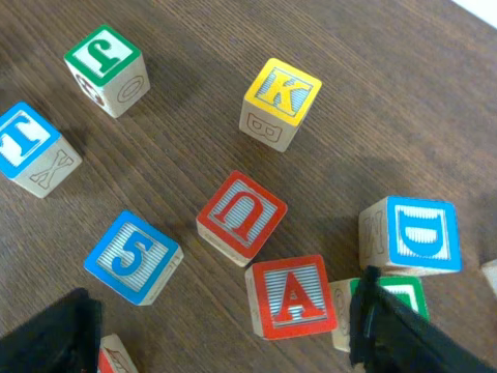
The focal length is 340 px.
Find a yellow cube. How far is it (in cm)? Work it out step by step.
Pixel: (281, 93)
Opposite edges: (257, 139), (294, 68)
Span in pixels = √((294 − 257)² + (139 − 68)²) = 80 px
True span ≈ 4.1 cm
Depth = focal length × true span / span in pixels = 340 × 4.1 / 80 = 17.4 cm
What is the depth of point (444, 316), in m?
0.16
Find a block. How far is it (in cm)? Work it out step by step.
Pixel: (136, 257)
Opposite edges: (114, 289), (156, 229)
Span in pixels = √((156 − 114)² + (289 − 229)²) = 73 px
True span ≈ 3.0 cm
Depth = focal length × true span / span in pixels = 340 × 3.0 / 73 = 14.0 cm
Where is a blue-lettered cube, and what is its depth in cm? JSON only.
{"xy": [408, 226], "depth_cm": 14.5}
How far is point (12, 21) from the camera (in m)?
0.22
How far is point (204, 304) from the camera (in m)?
0.16
